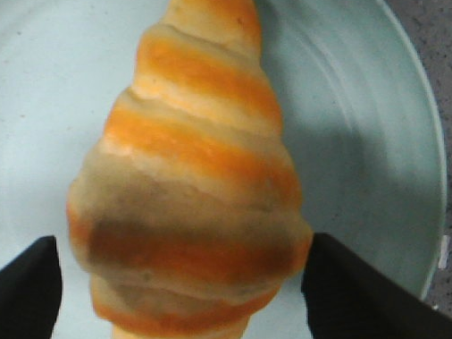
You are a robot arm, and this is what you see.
[request] Find the gripper displacement, left-right and up-down in the camera view, that aligns it with the pale green plate near (21, 32). Round it.
[reply] Left: 6 centimeters; up: 5 centimeters.
[request] How far is it, along the gripper's heading, from the fingertips to the pale green plate near (21, 32)? Round it.
[reply] 6 centimeters.
